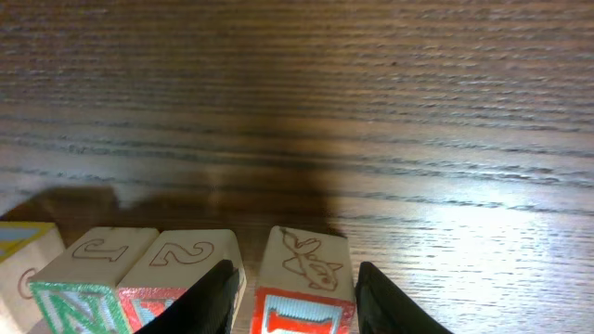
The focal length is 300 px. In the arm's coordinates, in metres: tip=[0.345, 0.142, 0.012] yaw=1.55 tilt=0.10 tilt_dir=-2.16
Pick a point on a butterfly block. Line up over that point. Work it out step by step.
Butterfly block: pixel (306, 289)
Spot straight below the gripper: (293, 276)
Error right in the image: about 0.005 m
Error up in the image: about 0.002 m
Image right, in the arm's axes = (cos(yaw), sin(yaw)) = (cos(1.55), sin(1.55)) = (0.021, 1.000)
Image up, in the arm's axes = (-sin(yaw), cos(yaw)) = (-1.000, 0.021)
Move = error right * image right + error up * image up = 0.005 * (0.021, 1.000) + 0.002 * (-1.000, 0.021) = (-0.002, 0.005) m
Target = tip + move = (0.345, 0.142) + (-0.002, 0.005) = (0.343, 0.147) m
Distance to move = sqrt((-0.002)^2 + 0.005^2) = 0.005 m
Lined up before moving (within 0.02 m)? 0.005 < 0.02, so yes
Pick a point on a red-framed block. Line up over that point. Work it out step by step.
Red-framed block: pixel (298, 312)
Spot straight below the gripper: (293, 276)
Error right in the image: about 0.003 m
Error up in the image: about -0.004 m
Image right, in the arm's axes = (cos(yaw), sin(yaw)) = (cos(1.55), sin(1.55)) = (0.021, 1.000)
Image up, in the arm's axes = (-sin(yaw), cos(yaw)) = (-1.000, 0.021)
Move = error right * image right + error up * image up = 0.003 * (0.021, 1.000) + (-0.004) * (-1.000, 0.021) = (0.004, 0.003) m
Target = tip + move = (0.345, 0.142) + (0.004, 0.003) = (0.349, 0.145) m
Distance to move = sqrt(0.004^2 + 0.003^2) = 0.005 m
Lined up before moving (within 0.02 m)? 0.005 < 0.02, so yes
